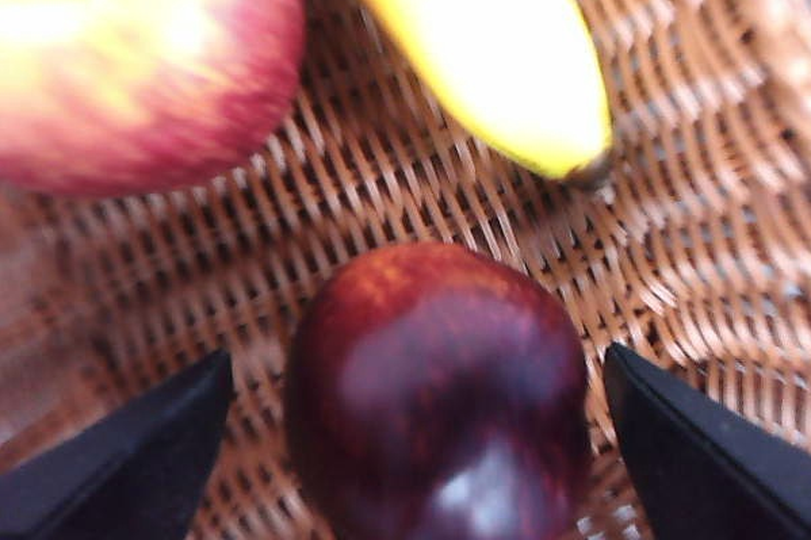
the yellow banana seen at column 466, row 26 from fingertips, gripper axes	0.8 centimeters to the right, then 6.4 centimeters up, then 2.1 centimeters forward.
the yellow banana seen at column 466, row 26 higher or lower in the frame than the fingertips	Higher.
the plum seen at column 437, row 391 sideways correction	0.2 centimeters to the right.
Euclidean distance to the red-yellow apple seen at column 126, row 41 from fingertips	7.8 centimeters.
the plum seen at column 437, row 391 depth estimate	10.1 centimeters.
